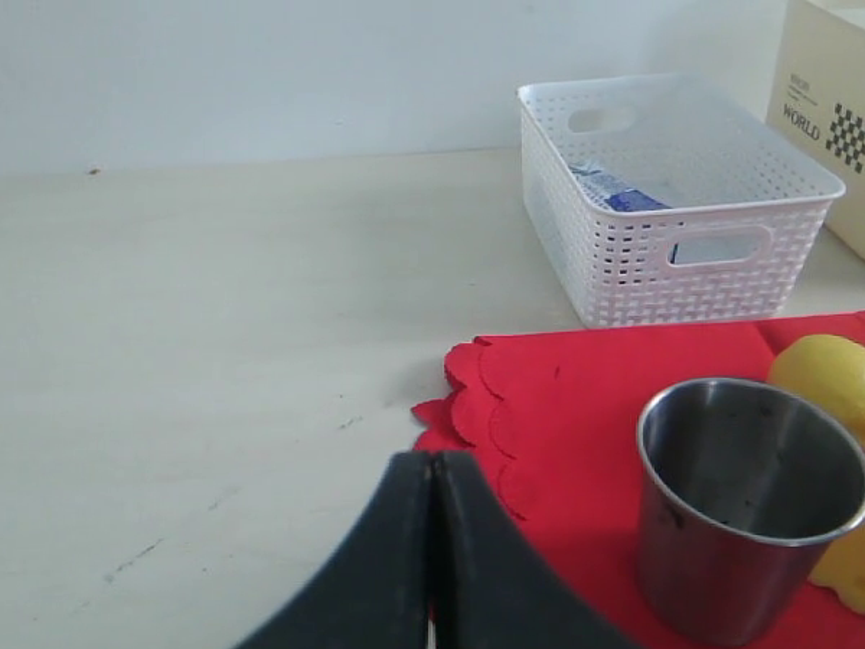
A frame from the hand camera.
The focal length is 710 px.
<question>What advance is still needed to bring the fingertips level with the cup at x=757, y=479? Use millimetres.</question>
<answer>147 millimetres</answer>
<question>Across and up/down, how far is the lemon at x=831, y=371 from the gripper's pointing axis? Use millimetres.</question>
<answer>181 millimetres to the right, then 67 millimetres down</answer>
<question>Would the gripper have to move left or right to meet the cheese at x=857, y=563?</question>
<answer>right</answer>
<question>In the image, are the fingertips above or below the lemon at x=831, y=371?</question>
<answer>below</answer>
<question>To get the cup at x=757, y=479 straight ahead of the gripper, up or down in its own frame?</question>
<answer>down</answer>
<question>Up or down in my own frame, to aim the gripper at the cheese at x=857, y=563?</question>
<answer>down</answer>
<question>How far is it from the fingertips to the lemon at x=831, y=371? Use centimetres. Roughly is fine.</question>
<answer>27 centimetres</answer>
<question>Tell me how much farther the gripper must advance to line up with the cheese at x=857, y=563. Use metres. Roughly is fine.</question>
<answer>0.13 metres</answer>
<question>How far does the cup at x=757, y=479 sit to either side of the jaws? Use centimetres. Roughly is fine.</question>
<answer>13 centimetres to the right</answer>
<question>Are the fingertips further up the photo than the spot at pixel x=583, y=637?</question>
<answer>yes</answer>
